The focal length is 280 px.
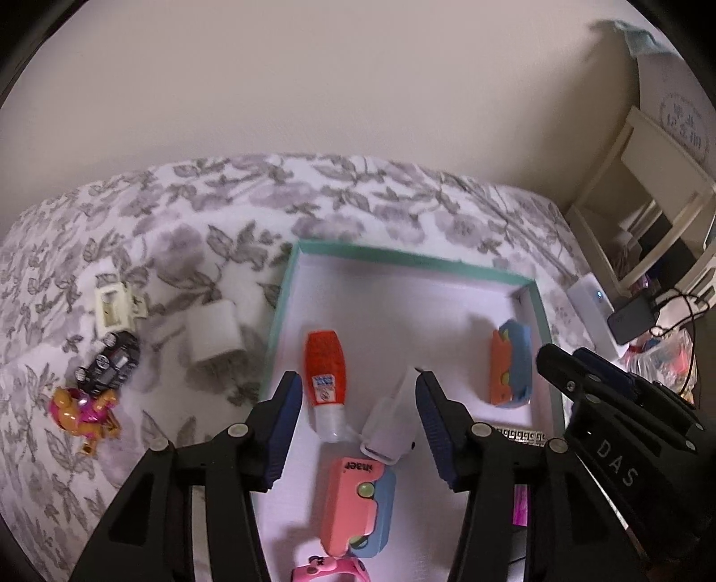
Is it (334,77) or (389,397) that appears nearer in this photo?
(389,397)

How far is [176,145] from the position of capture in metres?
0.301

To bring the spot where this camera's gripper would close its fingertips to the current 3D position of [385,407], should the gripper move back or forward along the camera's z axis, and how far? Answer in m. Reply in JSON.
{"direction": "forward", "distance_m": 0.037}

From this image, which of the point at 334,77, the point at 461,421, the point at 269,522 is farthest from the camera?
the point at 334,77

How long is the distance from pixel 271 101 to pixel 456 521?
48.8 centimetres

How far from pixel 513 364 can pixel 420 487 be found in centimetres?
11.3

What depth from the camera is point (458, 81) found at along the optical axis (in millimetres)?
260

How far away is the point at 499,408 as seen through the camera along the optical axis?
0.638 ft

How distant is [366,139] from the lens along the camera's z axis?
13.28 inches

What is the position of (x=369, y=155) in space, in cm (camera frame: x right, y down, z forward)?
(1.8, -22.0, 35.4)

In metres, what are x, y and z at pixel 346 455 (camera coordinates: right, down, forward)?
(-0.007, 0.100, 0.168)

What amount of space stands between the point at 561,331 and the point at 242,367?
1.052 feet

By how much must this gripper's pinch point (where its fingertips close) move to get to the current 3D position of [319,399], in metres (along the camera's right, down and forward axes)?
(-0.023, 0.024, 0.037)

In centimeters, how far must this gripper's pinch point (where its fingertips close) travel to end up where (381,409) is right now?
5.1

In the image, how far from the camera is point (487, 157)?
14.05 inches

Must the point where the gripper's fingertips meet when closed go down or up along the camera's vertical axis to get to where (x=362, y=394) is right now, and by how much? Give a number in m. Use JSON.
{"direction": "down", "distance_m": 0.028}

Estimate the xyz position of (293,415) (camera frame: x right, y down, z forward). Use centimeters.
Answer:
(-2.3, 4.0, 9.4)

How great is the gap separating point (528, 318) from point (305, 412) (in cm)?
22.4

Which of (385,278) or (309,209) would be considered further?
(309,209)

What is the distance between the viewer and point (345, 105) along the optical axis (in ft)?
0.968

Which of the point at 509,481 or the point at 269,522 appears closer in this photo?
the point at 509,481

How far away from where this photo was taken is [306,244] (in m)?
0.217

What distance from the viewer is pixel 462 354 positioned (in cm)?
21.5

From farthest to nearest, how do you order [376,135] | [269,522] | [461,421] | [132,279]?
[376,135] → [132,279] → [269,522] → [461,421]

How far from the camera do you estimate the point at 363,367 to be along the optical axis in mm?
200

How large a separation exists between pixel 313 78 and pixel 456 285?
0.311m

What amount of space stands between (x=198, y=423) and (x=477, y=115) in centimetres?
48.5
